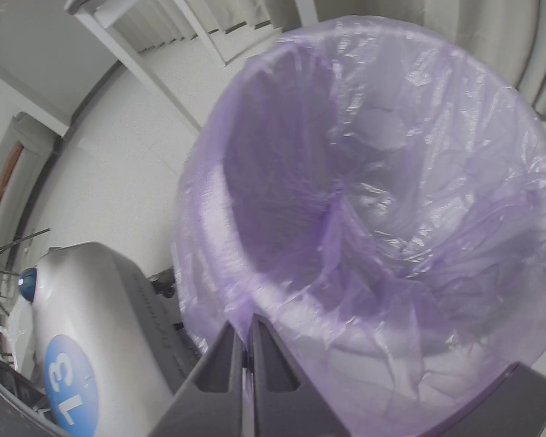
The depth at the point at 88,189 is 67.0 centimeters.
The point at 143,149 is more remote from the camera than the point at 128,51 by 34.6 centimeters.
The picture puts the point at 90,62 at a depth of 123.7 centimeters.
From where the picture was taken, the point at 125,106 is about 85.6 centimeters away.
The point at 106,116 is at a depth of 95.2 centimeters.
As far as I can tell, the point at 120,104 is 92.0 centimeters from the camera.
